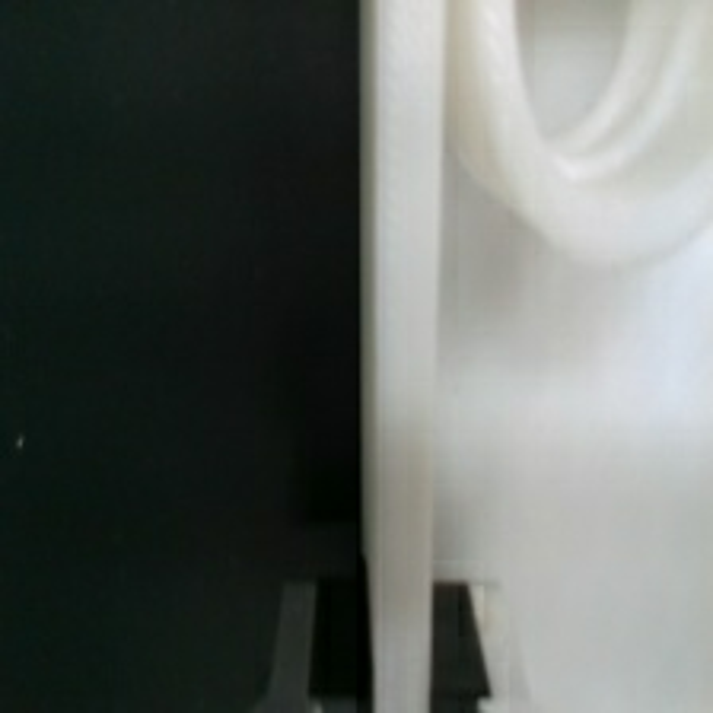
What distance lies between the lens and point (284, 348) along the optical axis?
0.367 feet

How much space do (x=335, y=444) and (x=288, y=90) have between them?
0.147ft

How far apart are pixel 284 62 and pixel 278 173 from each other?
0.042 ft

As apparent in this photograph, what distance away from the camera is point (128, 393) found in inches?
4.39

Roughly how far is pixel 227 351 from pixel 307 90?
0.119ft

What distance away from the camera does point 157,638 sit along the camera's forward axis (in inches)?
4.78

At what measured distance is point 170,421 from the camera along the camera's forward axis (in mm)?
113

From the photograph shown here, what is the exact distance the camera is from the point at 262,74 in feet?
0.337

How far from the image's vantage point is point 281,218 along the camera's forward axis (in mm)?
107

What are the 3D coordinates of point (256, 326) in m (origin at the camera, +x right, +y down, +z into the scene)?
(-0.023, -0.003, 0.111)

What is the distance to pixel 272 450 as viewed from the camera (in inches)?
4.54

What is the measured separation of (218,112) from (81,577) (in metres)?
0.069

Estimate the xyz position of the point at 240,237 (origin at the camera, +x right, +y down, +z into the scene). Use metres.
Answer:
(-0.026, -0.014, 0.108)

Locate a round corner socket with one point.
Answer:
[606,144]

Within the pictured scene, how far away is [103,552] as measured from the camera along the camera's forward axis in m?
0.117
